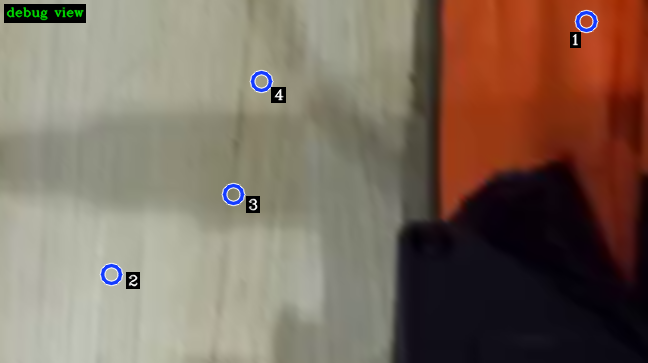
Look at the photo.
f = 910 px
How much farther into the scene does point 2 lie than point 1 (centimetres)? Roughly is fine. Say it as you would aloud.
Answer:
Ten centimetres.
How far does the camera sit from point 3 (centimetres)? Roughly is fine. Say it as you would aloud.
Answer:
Twenty-eight centimetres.
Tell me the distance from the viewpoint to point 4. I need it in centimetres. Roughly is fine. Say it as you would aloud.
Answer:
Twenty-eight centimetres.
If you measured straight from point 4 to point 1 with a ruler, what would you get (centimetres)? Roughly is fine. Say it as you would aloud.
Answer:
Twelve centimetres.
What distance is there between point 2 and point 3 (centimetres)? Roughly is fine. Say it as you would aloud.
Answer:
Four centimetres.
